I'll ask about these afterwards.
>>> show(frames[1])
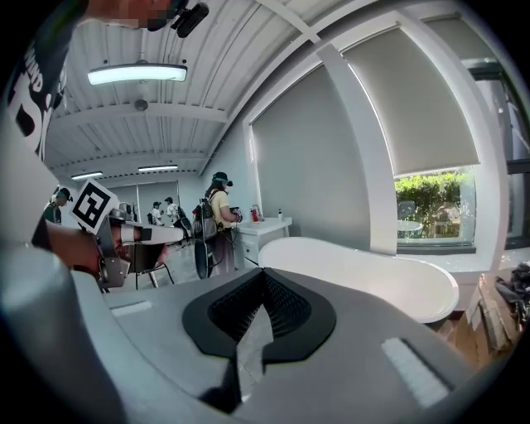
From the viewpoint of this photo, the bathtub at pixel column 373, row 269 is 2 feet away.
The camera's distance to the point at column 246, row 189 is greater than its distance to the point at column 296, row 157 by 2 feet.
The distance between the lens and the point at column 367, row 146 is 2 feet.
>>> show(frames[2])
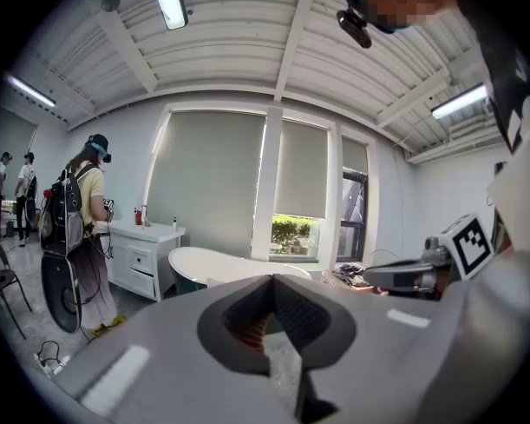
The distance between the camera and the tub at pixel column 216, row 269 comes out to 4 feet.
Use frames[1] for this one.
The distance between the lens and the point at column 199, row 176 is 14 feet.
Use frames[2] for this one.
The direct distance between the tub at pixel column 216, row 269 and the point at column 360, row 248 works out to 7 feet.
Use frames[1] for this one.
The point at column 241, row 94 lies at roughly 5 feet from the camera.
